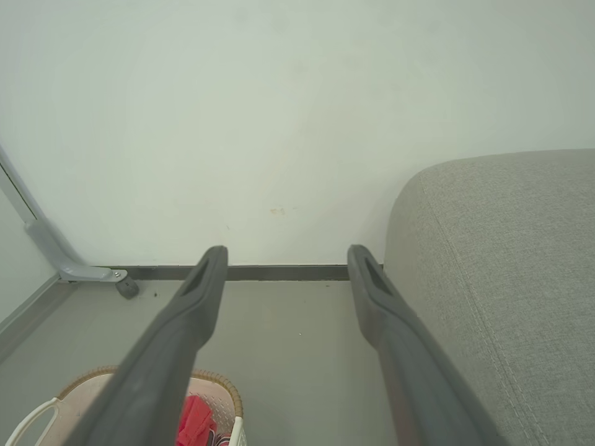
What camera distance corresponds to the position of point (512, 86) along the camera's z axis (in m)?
0.472

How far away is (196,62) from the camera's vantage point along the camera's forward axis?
53.3 centimetres

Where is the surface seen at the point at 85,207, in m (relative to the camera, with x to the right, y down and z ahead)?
(-0.528, -0.039, 0.749)

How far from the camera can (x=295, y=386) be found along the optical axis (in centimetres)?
53.9

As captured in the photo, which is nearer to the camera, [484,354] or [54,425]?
[484,354]

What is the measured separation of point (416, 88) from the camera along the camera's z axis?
0.499 metres

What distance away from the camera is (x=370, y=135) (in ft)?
1.809

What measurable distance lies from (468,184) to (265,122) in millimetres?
360

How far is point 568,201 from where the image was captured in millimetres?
309

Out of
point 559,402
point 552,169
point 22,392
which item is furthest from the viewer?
point 22,392

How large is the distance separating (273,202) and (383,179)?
23.6 centimetres

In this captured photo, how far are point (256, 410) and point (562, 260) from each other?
0.504m

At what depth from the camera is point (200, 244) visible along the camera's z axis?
0.759 meters

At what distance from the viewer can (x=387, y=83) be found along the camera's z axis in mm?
502

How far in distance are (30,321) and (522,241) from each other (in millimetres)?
1038

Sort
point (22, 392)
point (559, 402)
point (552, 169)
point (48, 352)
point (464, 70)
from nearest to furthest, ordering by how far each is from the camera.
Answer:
point (559, 402) < point (552, 169) < point (464, 70) < point (22, 392) < point (48, 352)

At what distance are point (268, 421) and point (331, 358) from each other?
0.166m

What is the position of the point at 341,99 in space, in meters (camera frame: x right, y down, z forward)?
(0.076, -0.211, 0.528)

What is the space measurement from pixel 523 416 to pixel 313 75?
20.25 inches

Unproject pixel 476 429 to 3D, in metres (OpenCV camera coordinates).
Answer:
(0.032, 0.037, 0.050)

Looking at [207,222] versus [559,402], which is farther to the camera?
[207,222]

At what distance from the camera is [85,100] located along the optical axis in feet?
1.965

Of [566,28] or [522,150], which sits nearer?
[566,28]
